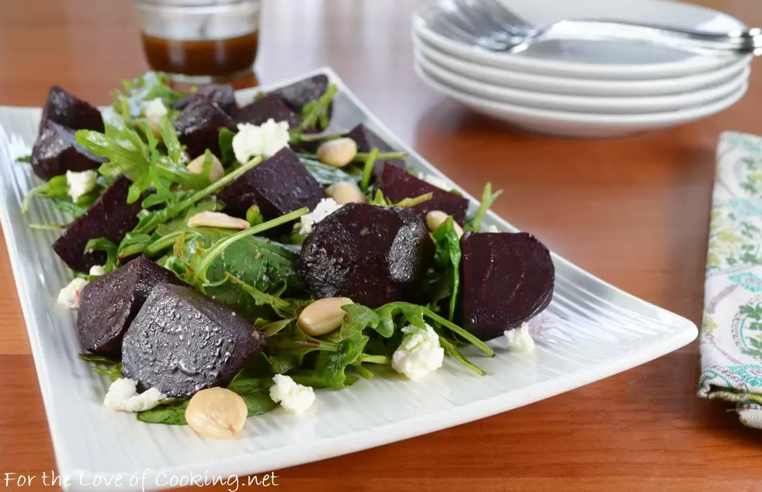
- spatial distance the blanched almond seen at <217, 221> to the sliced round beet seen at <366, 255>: 2.4 inches.
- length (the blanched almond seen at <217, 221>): 0.9 inches.
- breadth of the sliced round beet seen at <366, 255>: 1.8 inches.
